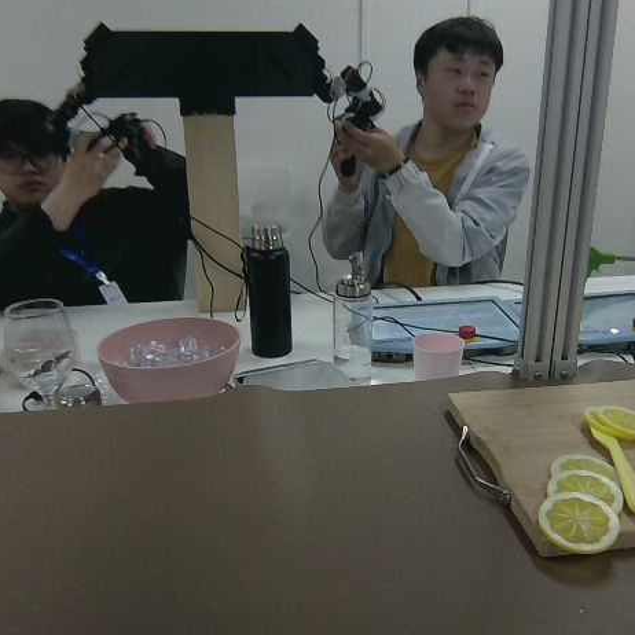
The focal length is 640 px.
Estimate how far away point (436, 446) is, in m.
0.556
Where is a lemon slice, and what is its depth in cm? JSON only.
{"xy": [576, 521], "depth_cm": 44.7}
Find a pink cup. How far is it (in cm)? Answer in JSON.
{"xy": [436, 349], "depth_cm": 88.3}
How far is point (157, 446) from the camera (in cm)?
54.8
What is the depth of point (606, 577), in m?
0.429
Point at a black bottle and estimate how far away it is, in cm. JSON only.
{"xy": [268, 264], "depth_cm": 94.3}
